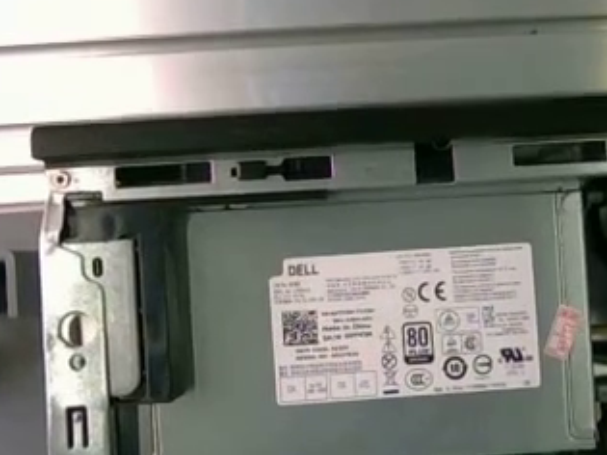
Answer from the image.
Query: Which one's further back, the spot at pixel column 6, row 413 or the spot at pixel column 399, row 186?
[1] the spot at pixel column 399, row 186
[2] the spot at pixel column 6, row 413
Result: [2] the spot at pixel column 6, row 413
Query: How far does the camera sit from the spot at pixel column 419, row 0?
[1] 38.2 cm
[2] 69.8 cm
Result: [1] 38.2 cm
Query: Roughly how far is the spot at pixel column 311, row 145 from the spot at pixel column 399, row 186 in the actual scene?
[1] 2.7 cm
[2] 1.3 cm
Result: [1] 2.7 cm
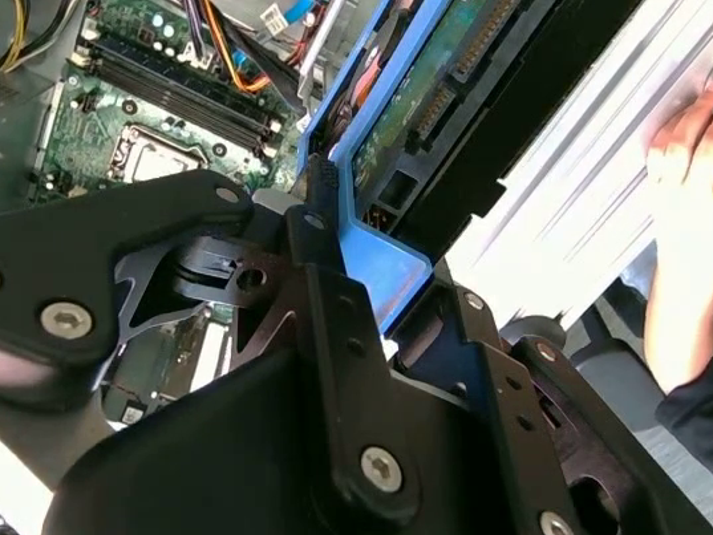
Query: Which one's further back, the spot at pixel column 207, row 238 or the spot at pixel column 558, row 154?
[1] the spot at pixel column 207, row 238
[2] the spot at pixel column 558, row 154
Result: [2] the spot at pixel column 558, row 154
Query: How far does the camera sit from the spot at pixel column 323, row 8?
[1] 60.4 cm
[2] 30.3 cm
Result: [2] 30.3 cm
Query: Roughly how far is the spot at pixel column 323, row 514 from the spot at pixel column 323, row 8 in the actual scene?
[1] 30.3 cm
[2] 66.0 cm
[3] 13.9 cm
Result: [1] 30.3 cm
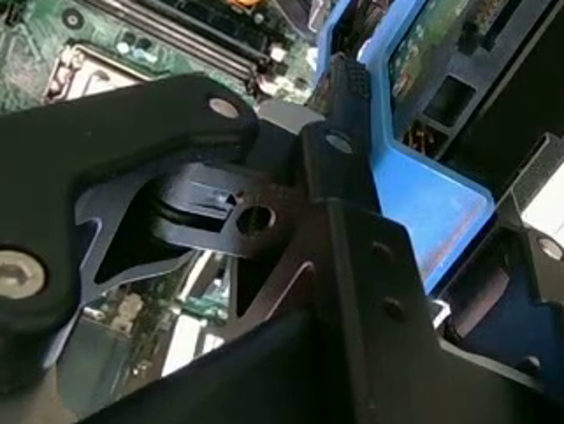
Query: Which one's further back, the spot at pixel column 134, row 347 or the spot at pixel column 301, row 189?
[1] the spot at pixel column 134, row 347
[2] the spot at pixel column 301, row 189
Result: [1] the spot at pixel column 134, row 347
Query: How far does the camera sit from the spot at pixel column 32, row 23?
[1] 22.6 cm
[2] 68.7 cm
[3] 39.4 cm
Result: [3] 39.4 cm
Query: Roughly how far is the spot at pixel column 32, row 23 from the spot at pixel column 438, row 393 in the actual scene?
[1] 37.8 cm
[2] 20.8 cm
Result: [1] 37.8 cm
